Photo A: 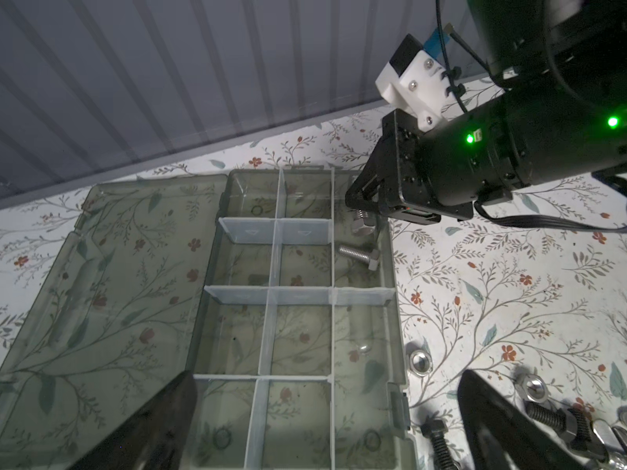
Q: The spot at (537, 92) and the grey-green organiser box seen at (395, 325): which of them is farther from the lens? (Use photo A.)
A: The grey-green organiser box seen at (395, 325) is farther.
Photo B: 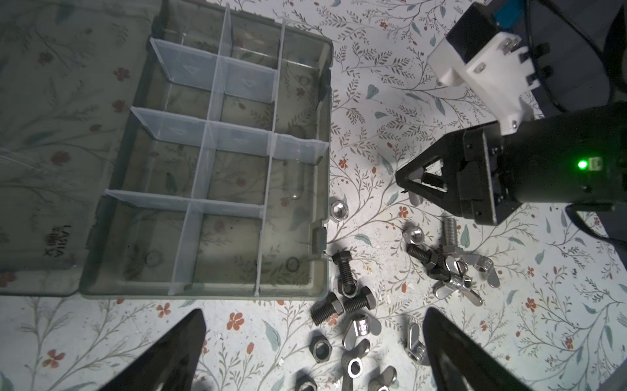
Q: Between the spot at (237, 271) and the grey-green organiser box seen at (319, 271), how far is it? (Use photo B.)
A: roughly 8.8 cm
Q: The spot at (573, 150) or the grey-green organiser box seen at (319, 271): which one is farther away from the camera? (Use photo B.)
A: I'd go with the grey-green organiser box seen at (319, 271).
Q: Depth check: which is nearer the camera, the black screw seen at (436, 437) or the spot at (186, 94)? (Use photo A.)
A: Closer: the black screw seen at (436, 437)
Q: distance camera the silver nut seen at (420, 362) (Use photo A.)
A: It's about 27.5 cm away.
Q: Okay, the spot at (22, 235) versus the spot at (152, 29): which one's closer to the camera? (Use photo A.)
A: The spot at (152, 29) is closer.
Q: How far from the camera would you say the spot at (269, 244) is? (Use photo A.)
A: I'd estimate 34.6 cm.
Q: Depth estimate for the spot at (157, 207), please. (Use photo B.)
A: Roughly 22.7 cm.
